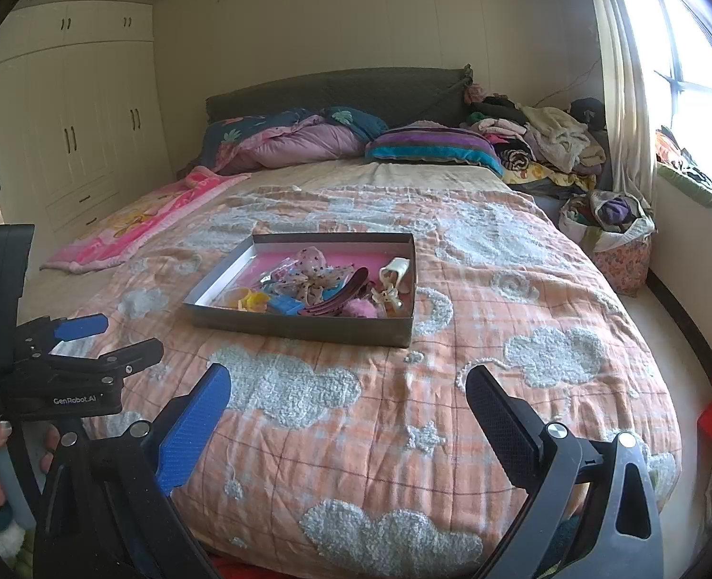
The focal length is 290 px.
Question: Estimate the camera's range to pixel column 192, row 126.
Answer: 218.1 cm

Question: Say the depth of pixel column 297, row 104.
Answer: 188.2 cm

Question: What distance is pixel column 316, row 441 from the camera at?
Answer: 23.2 cm

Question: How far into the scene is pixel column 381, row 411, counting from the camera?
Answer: 25.6 cm

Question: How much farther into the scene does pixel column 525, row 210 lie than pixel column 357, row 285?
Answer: 30.8 cm

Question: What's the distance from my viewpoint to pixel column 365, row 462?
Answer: 21.5 cm

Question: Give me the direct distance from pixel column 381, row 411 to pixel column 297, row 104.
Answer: 228.2 cm

